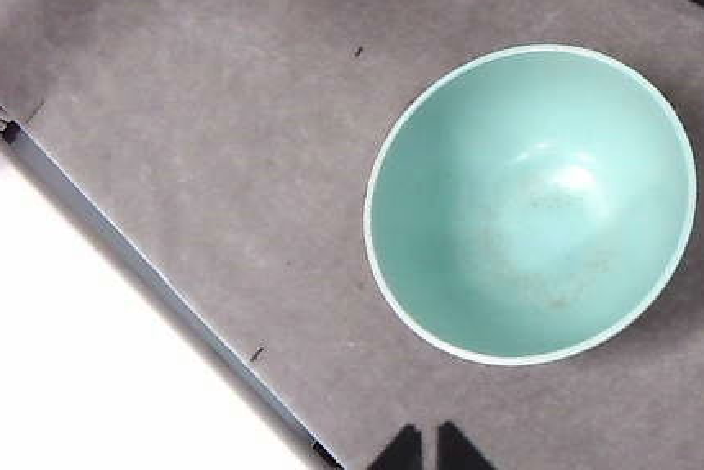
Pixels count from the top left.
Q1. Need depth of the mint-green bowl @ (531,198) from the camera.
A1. Approximately 0.316 metres.

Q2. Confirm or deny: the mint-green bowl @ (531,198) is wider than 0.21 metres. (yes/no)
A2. No.

